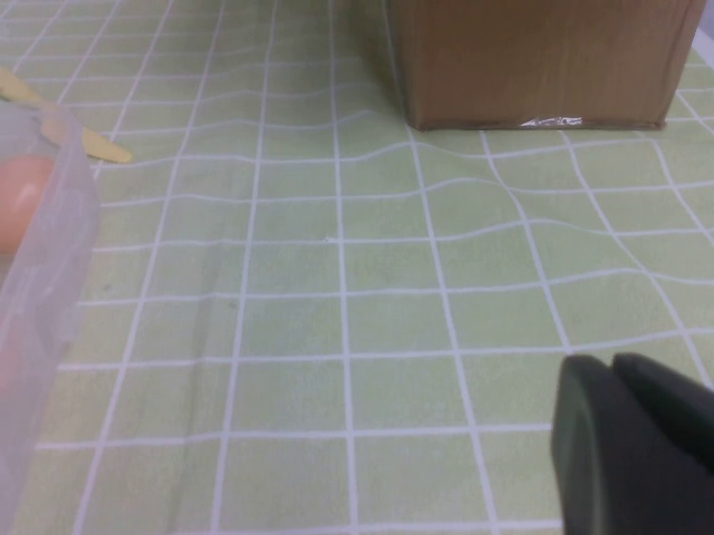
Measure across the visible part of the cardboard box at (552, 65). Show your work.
Real size: about 19.5 cm
Endpoints: (391, 65), (684, 65)
Apparent size = 684 - 391 = 293 px
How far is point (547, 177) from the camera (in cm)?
38.9
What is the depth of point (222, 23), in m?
0.575
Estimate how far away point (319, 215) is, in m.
0.372
